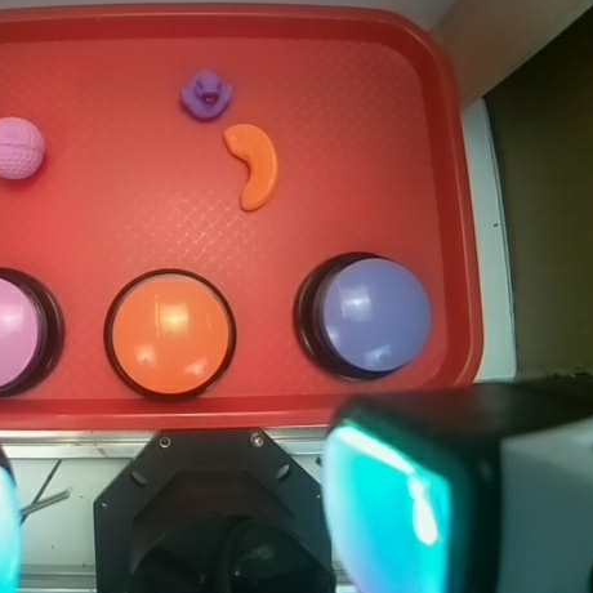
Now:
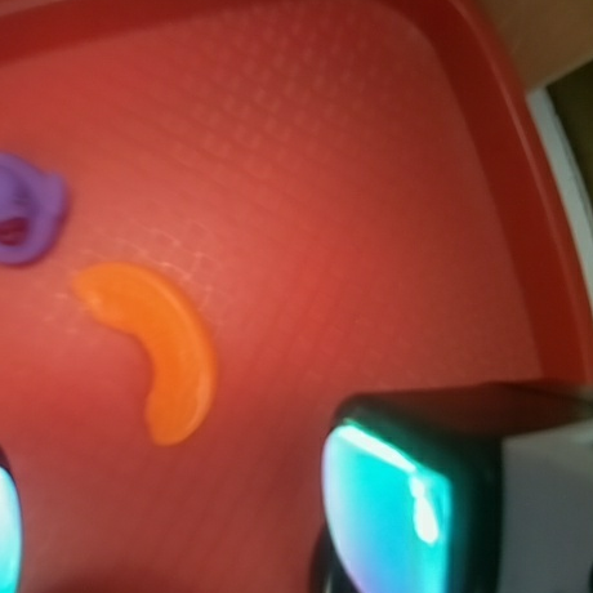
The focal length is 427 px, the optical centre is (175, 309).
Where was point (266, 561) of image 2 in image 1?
[277, 279]
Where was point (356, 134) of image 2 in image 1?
[367, 107]
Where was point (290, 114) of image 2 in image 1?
[338, 91]
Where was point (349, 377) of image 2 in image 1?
[337, 209]
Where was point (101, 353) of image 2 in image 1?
[227, 165]
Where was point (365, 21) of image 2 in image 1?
[386, 59]
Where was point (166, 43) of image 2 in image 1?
[289, 48]
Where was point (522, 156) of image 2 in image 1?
[448, 134]
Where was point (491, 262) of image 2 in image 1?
[423, 182]
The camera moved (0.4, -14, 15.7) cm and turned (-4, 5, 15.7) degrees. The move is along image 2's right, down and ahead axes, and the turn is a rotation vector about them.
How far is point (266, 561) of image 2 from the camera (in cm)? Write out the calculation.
In image 1: (277, 279)
Lens distortion: too large to triangulate
Estimated depth ≈ 13.8 cm
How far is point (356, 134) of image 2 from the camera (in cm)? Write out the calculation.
In image 1: (367, 107)
Lens distortion: too large to triangulate
Estimated depth ≈ 14.9 cm
